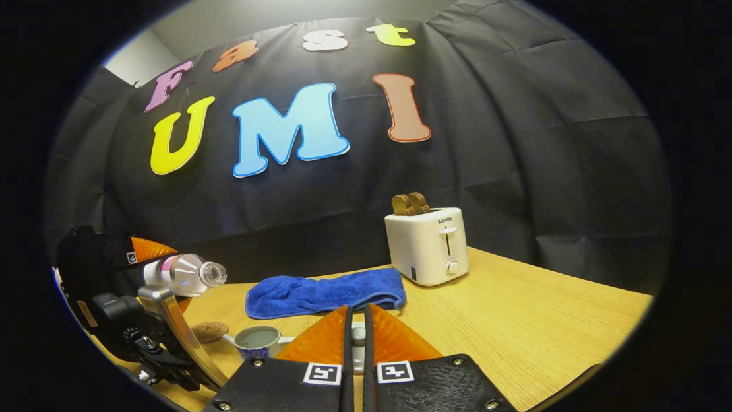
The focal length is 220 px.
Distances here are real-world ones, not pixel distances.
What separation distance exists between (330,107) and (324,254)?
529 millimetres

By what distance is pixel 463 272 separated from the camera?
14.99 inches

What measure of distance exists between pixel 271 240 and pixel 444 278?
48.4 centimetres

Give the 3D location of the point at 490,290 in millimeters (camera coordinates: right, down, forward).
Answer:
(220, 163, 294)

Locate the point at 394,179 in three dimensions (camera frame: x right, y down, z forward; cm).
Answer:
(8.8, -9.0, 63.2)

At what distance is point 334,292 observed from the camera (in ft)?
1.257

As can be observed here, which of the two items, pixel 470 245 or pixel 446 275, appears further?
pixel 470 245

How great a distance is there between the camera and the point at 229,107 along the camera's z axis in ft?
1.899

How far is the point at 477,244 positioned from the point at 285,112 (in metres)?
0.802

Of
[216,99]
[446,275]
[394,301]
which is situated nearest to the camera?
[394,301]

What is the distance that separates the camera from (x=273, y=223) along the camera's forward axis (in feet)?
1.881

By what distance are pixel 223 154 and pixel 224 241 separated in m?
0.327

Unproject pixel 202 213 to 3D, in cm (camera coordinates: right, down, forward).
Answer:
(-53.4, 2.1, 54.0)

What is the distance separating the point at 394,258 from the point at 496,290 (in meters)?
0.298

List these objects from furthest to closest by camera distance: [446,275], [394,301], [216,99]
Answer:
1. [216,99]
2. [446,275]
3. [394,301]

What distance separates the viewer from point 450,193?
65.8cm

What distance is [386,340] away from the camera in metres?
0.088

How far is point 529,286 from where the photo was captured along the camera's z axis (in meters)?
0.255

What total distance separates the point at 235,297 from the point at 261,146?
51.3 centimetres

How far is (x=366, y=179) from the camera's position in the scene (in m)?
0.613

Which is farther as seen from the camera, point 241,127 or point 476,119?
point 476,119

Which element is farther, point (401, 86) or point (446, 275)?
point (401, 86)

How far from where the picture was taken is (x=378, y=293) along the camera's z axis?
0.326 m
